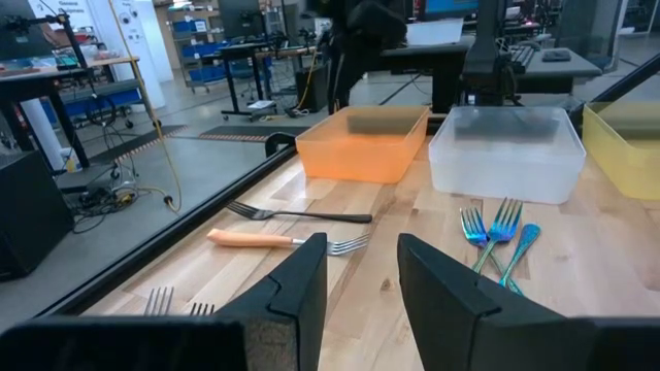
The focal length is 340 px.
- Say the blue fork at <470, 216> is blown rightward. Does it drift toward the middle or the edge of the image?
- The edge.
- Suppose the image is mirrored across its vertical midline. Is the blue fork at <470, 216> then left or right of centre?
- Left.
